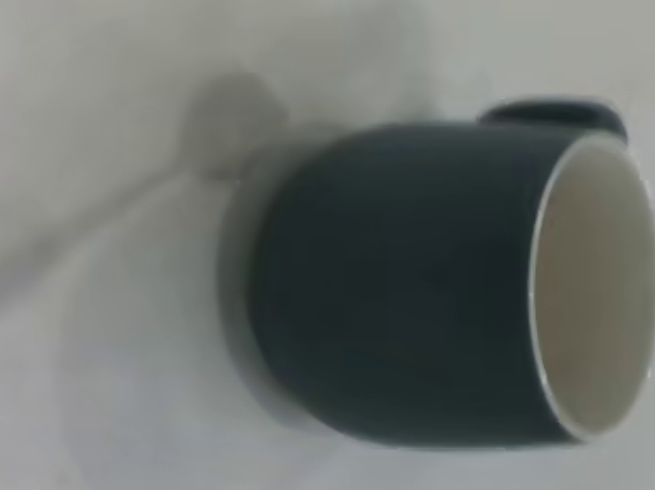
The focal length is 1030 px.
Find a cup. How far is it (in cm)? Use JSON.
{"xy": [457, 276], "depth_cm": 24.0}
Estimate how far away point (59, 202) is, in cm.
23.8
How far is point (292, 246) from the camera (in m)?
0.268
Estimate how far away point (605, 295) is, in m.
0.293
